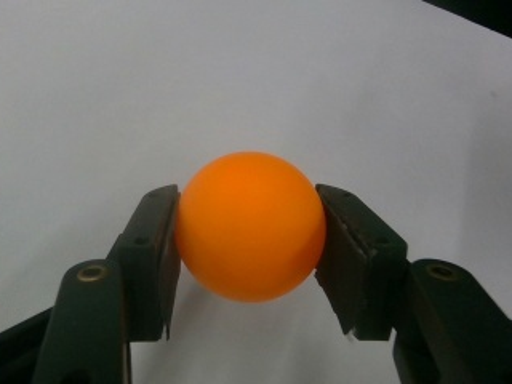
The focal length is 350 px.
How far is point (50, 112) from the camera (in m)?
0.168
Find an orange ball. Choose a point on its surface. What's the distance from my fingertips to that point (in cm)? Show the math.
Where the fingertips would meet: pixel (242, 215), depth ≈ 11.4 cm
Orange ball: pixel (252, 218), depth ≈ 6.9 cm
Forward = object depth - fingertip depth = 6.9 - 11.4 = -4.5 cm
Right of the fingertips ≈ -0.2 cm
Down from the fingertips ≈ -0.2 cm
Distance = √(forward² + right² + down²) = √((-4.5)² + (-0.2)² + (-0.2)²) = 4.5 cm
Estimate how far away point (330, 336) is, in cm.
13.4
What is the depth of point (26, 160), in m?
0.153
